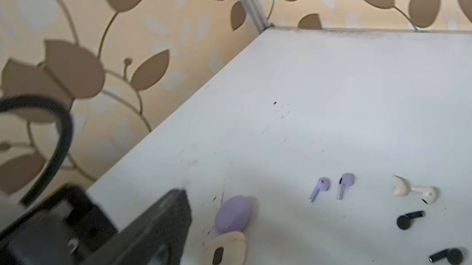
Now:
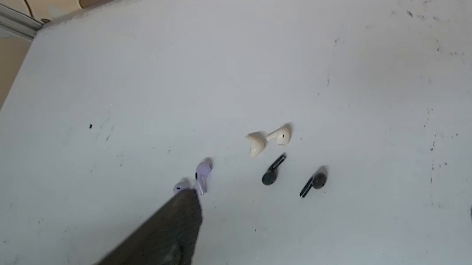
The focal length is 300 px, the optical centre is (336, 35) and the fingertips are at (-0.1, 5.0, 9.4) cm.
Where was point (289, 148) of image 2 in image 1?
[430, 209]
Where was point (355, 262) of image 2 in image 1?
out of view
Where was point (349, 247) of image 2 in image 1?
out of view
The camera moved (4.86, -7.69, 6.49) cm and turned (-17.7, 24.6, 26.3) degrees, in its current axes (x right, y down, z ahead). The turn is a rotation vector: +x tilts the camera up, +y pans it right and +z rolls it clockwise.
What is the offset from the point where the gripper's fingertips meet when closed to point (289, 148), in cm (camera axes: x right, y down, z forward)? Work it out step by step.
In image 1: (430, 209)
Lens distortion: small
Without the rotation = (430, 209) rotated by (17.7, -24.6, -26.3) degrees = (336, 74)
Parallax in y = 74 - 148 = -74 px
Pixels from centre = 74 - 35 = 39 px
Depth = (focal length * move down - pixels from centre * move ahead) / parallax = (300 * (-7.69) - 39 * 6.49) / (-74) = (-2307 - 253.11) / (-74) = -2560.11 / (-74) = 34.6 cm
Right of the camera ≈ -5.5 cm
Down from the camera ≈ 12.3 cm
From the fingertips = (right, down, depth) - fingertips = (-5.5, 12.3, 34.6) - (-0.1, 5.0, 9.4) = (-5.4, 7.3, 25.2) cm
Is that point where the fingertips would close? no
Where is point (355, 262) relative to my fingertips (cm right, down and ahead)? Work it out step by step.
In image 1: out of view, so can't triangulate
Depth by eye ≈ 26.9 cm
Right of the camera ≈ 1.6 cm
Down from the camera ≈ 19.1 cm
From the fingertips = (right, down, depth) - fingertips = (1.6, 19.1, 26.9) - (-0.1, 5.0, 9.4) = (1.7, 14.1, 17.5) cm
Is that point where the fingertips would close? no
